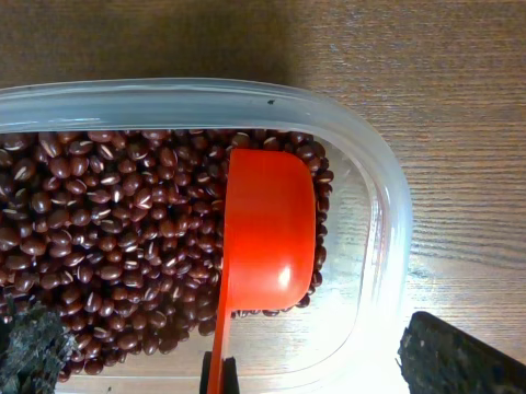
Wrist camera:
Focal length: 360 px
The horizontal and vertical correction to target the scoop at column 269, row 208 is 1 cm to the right and 2 cm up.
